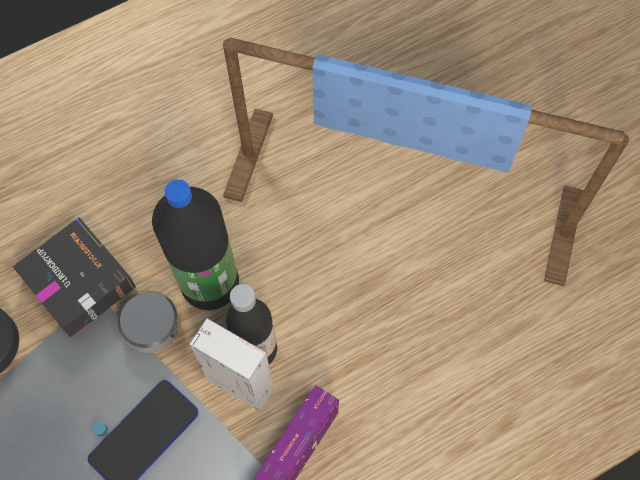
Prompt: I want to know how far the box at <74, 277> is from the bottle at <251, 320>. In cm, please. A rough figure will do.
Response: ~32 centimetres

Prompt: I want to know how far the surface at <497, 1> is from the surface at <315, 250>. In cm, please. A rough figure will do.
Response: ~55 centimetres

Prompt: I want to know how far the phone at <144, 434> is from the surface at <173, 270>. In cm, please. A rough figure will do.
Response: ~23 centimetres

